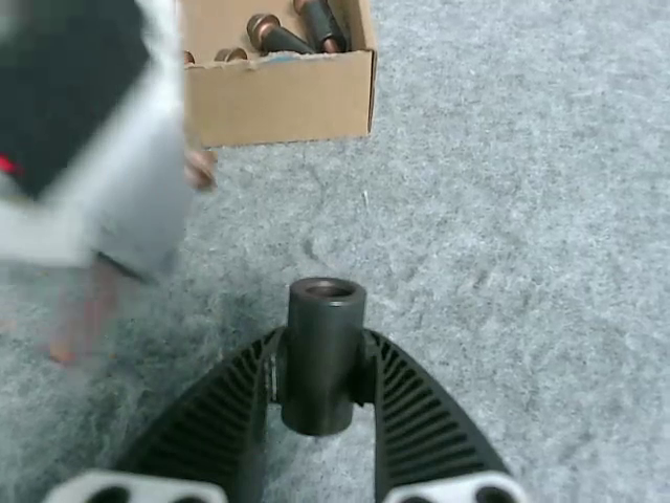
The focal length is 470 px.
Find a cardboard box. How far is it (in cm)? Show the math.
Pixel: (287, 96)
Endpoints: (186, 73), (375, 73)
Size in the image = 375 - 186 = 189 px
Physical size: about 8.0 cm
Distance = focal length * physical size / size in the image = 470 * 8.0 / 189 = 19.9 cm
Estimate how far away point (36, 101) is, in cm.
6.6
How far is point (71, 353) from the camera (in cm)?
18.3
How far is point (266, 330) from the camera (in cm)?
18.7
